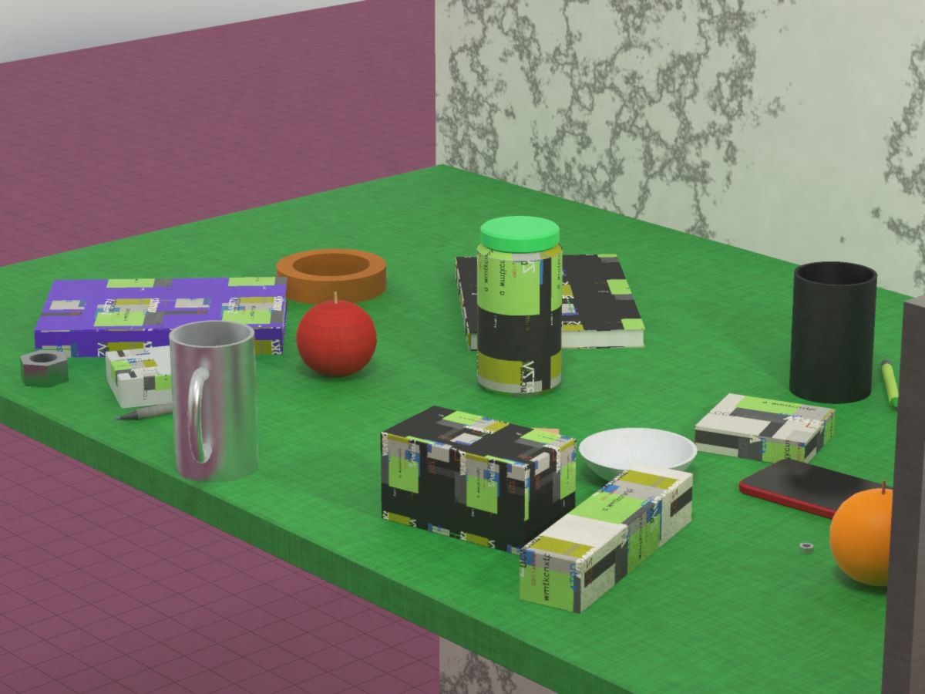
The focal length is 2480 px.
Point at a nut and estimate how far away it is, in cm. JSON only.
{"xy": [44, 368], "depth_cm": 216.3}
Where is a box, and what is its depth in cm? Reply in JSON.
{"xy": [605, 537], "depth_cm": 175.4}
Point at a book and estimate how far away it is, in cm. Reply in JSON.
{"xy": [156, 311], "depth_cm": 228.5}
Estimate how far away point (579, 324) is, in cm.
227.3
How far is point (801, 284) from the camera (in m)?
2.109
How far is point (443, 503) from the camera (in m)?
1.850
